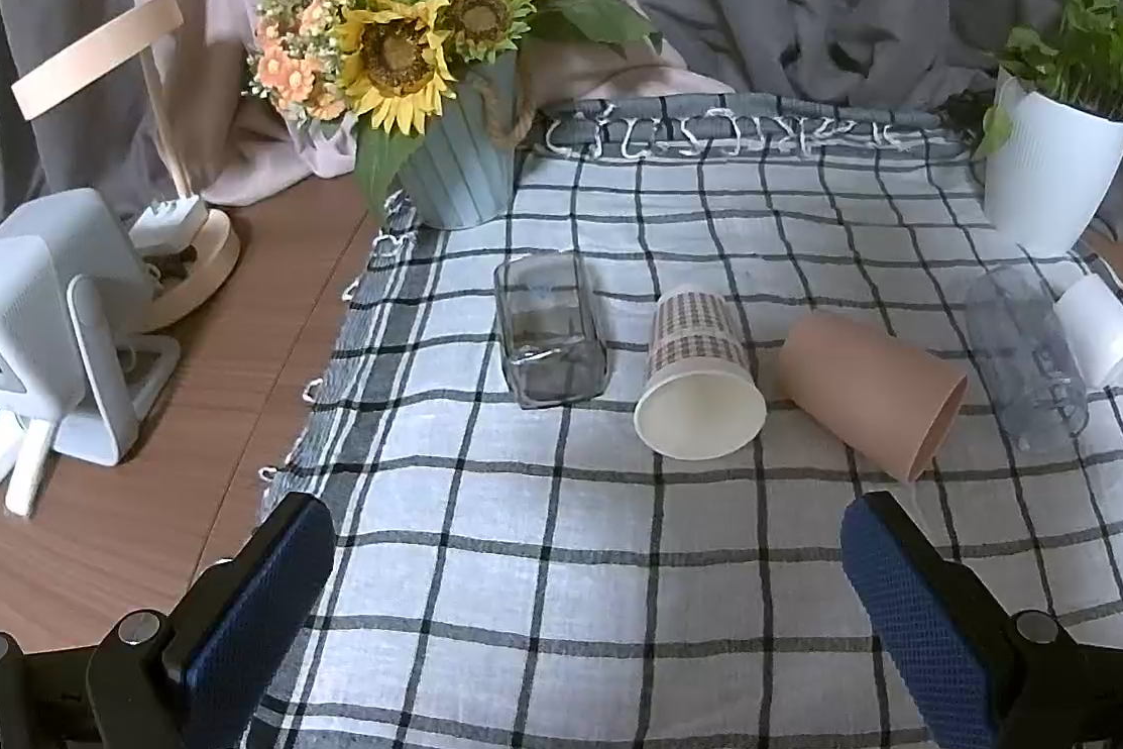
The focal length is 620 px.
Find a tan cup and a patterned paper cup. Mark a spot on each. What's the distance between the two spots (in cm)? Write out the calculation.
Tan cup: at (888, 399), depth: about 30.7 cm
Patterned paper cup: at (703, 408), depth: about 34.3 cm
Gap in the image plane: about 9.8 cm
Depth gap = 34.3 - 30.7 = 3.6 cm
Total distance = sqrt(gap in the image plane^2 + depth gap^2) = sqrt(9.8^2 + 3.6^2) = 10.4 cm
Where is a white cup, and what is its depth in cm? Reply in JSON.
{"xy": [1101, 334], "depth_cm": 32.8}
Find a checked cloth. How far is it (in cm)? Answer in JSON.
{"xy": [563, 635], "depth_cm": 29.1}
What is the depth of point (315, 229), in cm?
60.8
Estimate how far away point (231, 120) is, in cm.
66.1
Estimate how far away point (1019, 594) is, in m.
0.26
